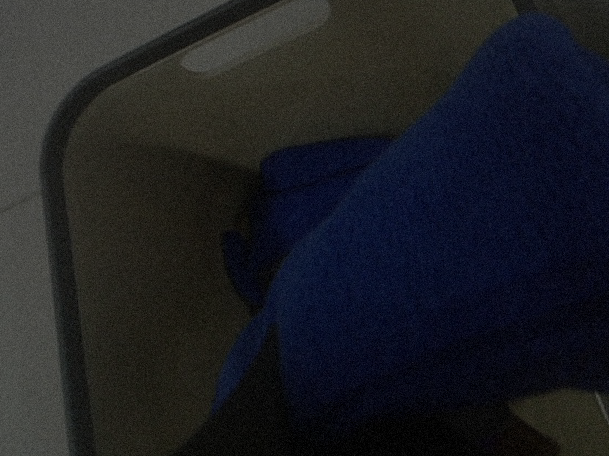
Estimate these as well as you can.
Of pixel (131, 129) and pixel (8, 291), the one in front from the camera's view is pixel (131, 129).
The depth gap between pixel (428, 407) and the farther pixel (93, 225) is 23.7 centimeters.
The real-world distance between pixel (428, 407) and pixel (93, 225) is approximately 27.5 centimeters.
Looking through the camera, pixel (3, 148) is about 59.6 centimeters away.
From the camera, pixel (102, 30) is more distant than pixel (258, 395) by 50.2 centimeters.
